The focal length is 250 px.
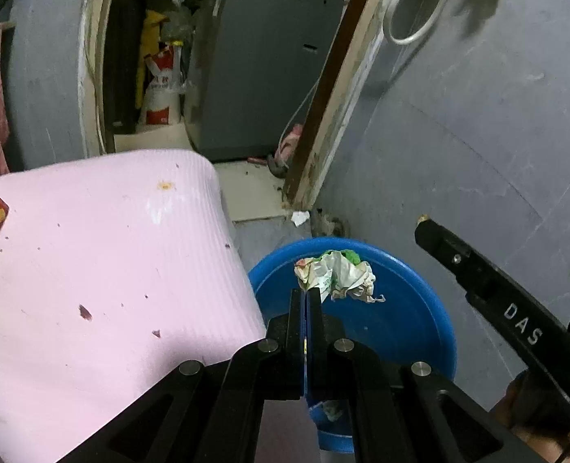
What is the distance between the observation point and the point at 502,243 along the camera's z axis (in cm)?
41.3

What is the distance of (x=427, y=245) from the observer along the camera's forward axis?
0.443ft

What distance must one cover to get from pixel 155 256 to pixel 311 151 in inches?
30.20

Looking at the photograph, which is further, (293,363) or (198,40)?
(198,40)

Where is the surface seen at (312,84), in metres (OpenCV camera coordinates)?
(0.110, -0.646, 0.963)

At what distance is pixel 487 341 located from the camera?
44.5 centimetres

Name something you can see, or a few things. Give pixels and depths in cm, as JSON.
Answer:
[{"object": "blue basin", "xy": [418, 319], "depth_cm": 29.6}, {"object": "grey smooth-sided cabinet", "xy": [259, 71], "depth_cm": 83.1}, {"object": "table", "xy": [96, 266], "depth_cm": 13.0}]

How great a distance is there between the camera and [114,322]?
0.361 ft

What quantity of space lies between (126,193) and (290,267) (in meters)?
0.213

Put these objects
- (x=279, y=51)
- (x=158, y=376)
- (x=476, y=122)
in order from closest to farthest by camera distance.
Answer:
(x=158, y=376) → (x=476, y=122) → (x=279, y=51)

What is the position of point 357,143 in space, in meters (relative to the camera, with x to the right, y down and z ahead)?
(0.246, -0.303, 0.798)

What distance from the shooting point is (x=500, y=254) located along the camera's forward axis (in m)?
0.420

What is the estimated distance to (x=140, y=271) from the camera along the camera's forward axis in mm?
137

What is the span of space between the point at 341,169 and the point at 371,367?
2.855ft

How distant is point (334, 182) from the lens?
0.919 metres

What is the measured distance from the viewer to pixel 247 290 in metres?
0.160

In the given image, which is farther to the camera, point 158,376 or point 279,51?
point 279,51

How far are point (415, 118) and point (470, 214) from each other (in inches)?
12.17
